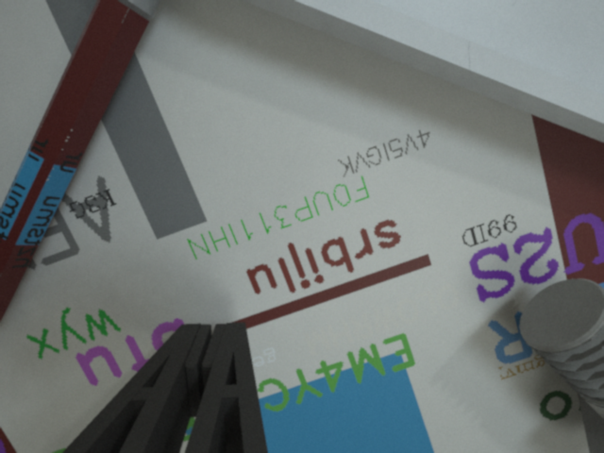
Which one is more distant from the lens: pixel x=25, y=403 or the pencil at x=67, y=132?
Pixel x=25, y=403 is the farther one.
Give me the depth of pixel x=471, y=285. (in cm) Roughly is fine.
Pixel x=471, y=285 sits about 11 centimeters away.
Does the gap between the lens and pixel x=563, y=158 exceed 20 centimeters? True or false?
false
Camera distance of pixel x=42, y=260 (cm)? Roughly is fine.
10 centimeters or so.
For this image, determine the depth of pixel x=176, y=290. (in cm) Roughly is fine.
11 centimeters, roughly.
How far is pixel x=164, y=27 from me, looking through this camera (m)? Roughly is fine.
Maybe 0.09 meters.
